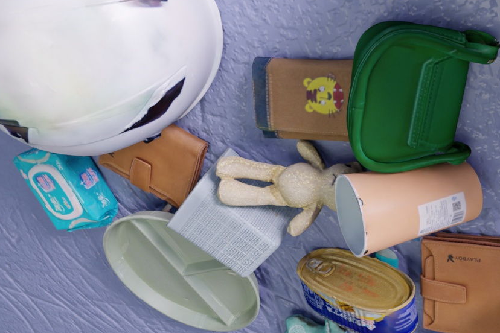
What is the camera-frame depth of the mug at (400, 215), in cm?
52.0
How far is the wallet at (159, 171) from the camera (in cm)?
68.0
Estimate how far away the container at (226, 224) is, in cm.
63.5
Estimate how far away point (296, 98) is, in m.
0.540
